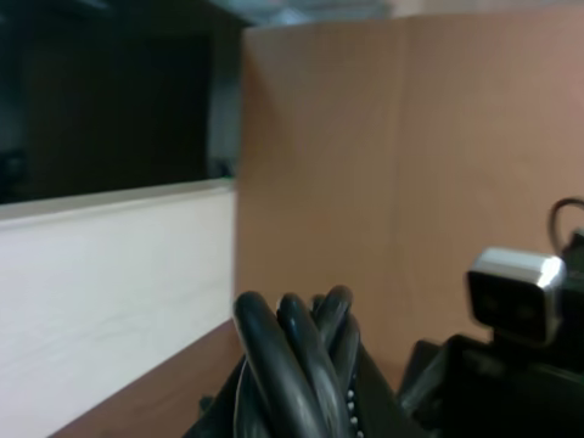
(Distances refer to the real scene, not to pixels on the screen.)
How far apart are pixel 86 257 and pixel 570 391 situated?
27.68 inches

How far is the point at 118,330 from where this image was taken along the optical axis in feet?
2.52

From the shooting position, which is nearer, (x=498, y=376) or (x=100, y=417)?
(x=498, y=376)

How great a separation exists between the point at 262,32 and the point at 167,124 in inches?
12.46

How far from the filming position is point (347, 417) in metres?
0.06

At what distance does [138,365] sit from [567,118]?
975 mm

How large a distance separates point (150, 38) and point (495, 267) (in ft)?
2.94

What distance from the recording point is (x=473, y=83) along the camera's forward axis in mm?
774

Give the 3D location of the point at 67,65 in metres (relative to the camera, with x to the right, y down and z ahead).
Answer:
(-0.402, -0.277, 0.722)

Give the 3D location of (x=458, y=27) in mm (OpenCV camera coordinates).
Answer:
(333, -384, 772)

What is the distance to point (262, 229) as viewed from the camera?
40.80 inches

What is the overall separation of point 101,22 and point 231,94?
1.149 ft

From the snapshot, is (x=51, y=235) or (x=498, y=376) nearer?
(x=498, y=376)

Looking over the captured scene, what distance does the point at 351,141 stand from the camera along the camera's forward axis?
0.90 meters

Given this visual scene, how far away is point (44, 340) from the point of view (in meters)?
0.64

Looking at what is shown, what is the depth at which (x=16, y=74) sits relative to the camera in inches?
25.69

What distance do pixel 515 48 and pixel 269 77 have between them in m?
0.53

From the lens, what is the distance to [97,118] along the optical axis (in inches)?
30.80

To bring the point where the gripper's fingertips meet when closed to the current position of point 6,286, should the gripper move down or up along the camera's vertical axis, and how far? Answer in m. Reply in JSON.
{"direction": "down", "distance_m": 0.063}

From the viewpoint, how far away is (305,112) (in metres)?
0.94

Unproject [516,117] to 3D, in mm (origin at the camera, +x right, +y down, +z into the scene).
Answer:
(440, -199, 751)

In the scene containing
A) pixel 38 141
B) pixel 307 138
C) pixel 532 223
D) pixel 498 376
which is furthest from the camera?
pixel 307 138

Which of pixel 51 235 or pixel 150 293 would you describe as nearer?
pixel 51 235

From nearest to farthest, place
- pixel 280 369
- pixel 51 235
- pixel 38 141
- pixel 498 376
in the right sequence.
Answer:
pixel 280 369
pixel 498 376
pixel 51 235
pixel 38 141

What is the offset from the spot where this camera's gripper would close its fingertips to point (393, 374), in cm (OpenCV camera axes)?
(22.5, 31.4, 77.9)

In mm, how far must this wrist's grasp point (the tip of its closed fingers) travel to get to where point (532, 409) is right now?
168

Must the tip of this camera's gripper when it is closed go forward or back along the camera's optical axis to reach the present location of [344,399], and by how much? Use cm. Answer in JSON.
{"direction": "back", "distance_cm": 3.1}
